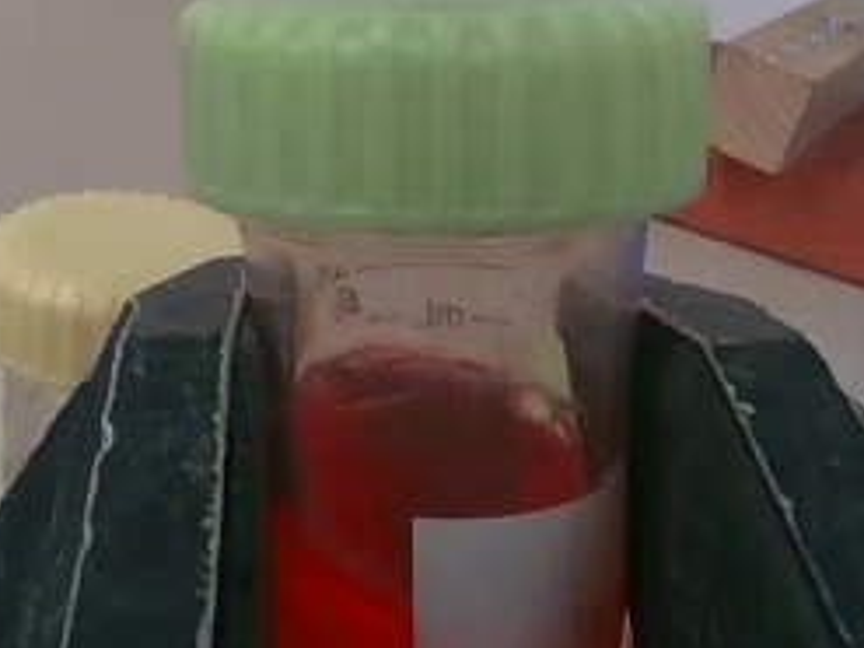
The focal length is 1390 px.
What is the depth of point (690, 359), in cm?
8.1
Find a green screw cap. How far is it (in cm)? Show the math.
Position in the image: (355, 103)
Edges: (187, 105), (708, 105)
Apparent size = 708 - 187 = 521 px
Real size ≈ 2.9 cm
Distance = focal length * real size / apparent size = 1390 * 2.9 / 521 = 7.7 cm
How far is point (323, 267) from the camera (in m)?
0.078
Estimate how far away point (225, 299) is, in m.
0.086
